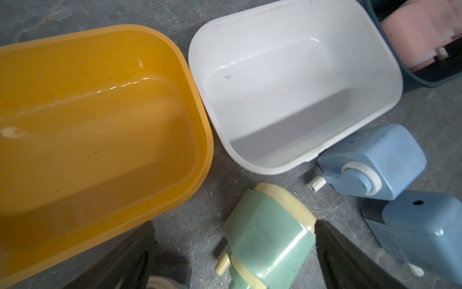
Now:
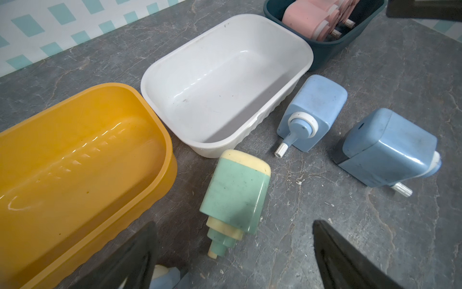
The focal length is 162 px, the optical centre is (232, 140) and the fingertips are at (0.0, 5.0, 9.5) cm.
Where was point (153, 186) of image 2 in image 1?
[179, 195]
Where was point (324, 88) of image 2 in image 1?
[405, 149]
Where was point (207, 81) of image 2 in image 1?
[259, 61]
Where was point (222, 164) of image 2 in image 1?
[271, 208]
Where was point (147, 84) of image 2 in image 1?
[197, 46]
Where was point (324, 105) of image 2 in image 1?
[399, 172]
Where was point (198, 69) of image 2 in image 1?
[255, 44]
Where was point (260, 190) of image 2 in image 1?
[305, 255]
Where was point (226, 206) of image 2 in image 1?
[264, 261]
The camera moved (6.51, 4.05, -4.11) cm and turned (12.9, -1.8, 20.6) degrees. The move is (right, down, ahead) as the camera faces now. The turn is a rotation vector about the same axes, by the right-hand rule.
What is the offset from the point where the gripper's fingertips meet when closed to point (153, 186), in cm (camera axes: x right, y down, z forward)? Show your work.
In image 1: (179, 195)
Lens distortion: small
Corrected for the turn = (179, 195) rotated by (-12.9, 1.8, -20.6) degrees = (211, 255)
Disparity in y = 255 - 186 = 69 px
Pixels from centre = 255 - 140 = 115 px
Depth = (focal length × move down - pixels from centre × move ahead) / disparity = (162 × 4.05 - 115 × (-4.11)) / 69 = (656.1 - (-472.65)) / 69 = 1128.75 / 69 = 16.4 cm
Right of the camera ≈ -8.0 cm
Down from the camera ≈ 4.4 cm
Offset = (right, down, depth) - fingertips = (-8.0, 4.4, 16.4) - (0.0, 5.0, 9.5) = (-8.0, -0.6, 6.9) cm
Between the fingers? no
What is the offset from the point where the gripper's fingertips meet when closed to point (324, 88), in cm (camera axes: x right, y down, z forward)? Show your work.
In image 1: (405, 149)
Lens distortion: small
Corrected for the turn = (405, 149) rotated by (-12.9, 1.8, -20.6) degrees = (413, 121)
Disparity in x = 413 - 324 = 89 px
Pixels from centre = 413 - 232 = 181 px
Depth = (focal length × move right - pixels from centre × move ahead) / disparity = (162 × 6.51 - 181 × (-4.11)) / 89 = (1054.62 - (-743.91)) / 89 = 1798.53 / 89 = 20.2 cm
Right of the camera ≈ 11.5 cm
Down from the camera ≈ -6.0 cm
Offset = (right, down, depth) - fingertips = (11.5, -6.0, 20.2) - (0.0, 5.0, 9.5) = (11.5, -11.0, 10.7) cm
Between the fingers? no
